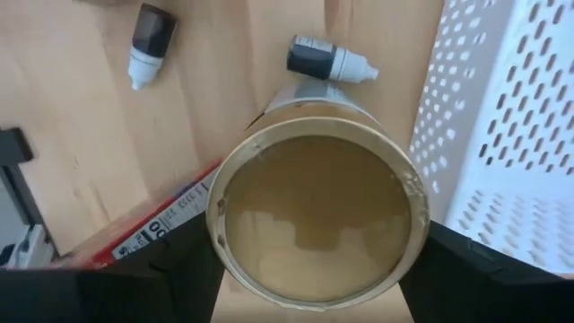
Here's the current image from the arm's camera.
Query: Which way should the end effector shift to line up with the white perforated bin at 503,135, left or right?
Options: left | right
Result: right
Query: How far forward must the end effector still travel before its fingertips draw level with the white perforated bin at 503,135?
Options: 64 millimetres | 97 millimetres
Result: 64 millimetres
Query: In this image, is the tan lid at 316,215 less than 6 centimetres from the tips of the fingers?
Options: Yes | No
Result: Yes
